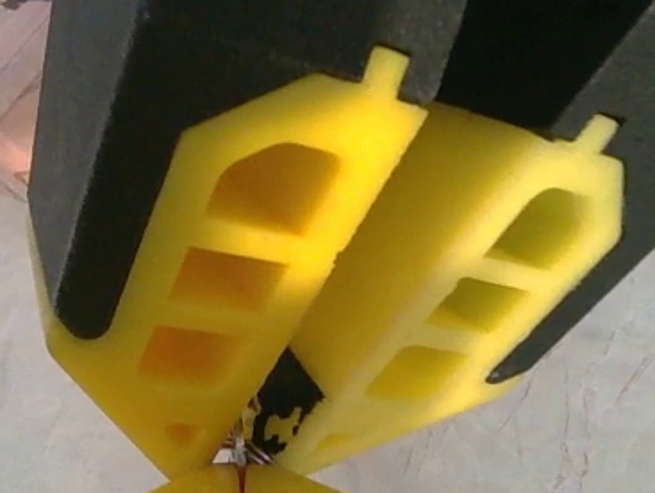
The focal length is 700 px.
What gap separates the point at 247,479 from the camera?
0.279 ft

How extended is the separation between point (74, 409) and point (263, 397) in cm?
23.8

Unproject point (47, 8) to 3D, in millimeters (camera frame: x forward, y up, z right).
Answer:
(375, 134, -156)

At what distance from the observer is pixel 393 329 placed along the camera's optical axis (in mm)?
80

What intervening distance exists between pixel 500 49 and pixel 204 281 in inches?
1.52

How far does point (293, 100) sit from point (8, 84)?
1.155ft

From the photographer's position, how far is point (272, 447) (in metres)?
0.095

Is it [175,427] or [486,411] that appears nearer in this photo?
[175,427]

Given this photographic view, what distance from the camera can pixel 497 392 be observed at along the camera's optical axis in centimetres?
9.5

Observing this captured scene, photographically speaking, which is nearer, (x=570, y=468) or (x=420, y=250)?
(x=420, y=250)

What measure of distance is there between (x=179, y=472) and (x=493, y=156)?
0.053 m

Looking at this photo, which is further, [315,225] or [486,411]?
[486,411]

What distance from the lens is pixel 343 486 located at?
0.231 m

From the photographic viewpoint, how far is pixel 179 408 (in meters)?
0.076

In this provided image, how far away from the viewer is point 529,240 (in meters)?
0.081

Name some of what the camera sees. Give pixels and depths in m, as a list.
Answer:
- key [243, 451]: 0.098 m

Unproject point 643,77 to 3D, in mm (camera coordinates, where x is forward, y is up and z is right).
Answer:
(66, 15, 28)

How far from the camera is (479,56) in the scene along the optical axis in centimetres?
7.7
